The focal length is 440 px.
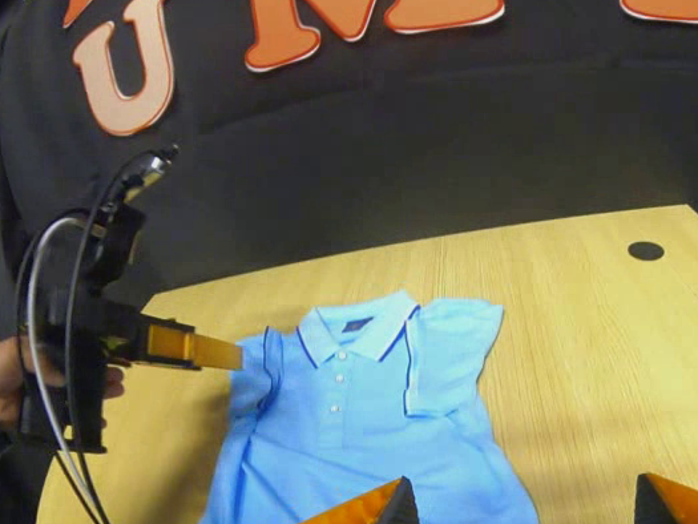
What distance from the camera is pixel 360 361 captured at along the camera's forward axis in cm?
46.6

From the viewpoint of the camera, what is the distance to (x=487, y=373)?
1.280ft

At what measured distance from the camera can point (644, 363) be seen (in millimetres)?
319

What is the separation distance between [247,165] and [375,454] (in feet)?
1.652

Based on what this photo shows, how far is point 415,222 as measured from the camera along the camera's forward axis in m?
0.671

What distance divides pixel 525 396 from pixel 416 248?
14.61 inches

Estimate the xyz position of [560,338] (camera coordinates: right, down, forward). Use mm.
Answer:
(216, 90, 394)

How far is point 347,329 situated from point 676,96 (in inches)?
22.67

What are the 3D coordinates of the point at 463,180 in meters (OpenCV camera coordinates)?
(0.162, -0.138, 0.605)

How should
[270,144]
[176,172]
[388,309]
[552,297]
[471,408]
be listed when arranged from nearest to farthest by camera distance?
1. [471,408]
2. [552,297]
3. [388,309]
4. [270,144]
5. [176,172]

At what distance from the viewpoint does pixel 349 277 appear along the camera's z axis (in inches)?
26.01

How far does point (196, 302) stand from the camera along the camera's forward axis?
77.8 cm

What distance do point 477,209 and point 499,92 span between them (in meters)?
0.213

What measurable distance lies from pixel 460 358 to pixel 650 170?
0.452 meters

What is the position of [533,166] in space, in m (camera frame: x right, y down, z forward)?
(0.257, -0.163, 0.566)

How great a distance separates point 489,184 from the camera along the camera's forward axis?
0.600 metres

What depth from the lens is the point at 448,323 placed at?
45.9 centimetres

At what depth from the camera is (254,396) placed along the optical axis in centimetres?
45.6

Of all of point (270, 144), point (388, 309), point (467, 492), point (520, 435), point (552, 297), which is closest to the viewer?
point (467, 492)

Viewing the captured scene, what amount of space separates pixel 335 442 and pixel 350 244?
413mm

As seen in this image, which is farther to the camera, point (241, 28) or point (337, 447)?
point (241, 28)

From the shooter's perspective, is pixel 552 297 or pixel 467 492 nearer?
pixel 467 492
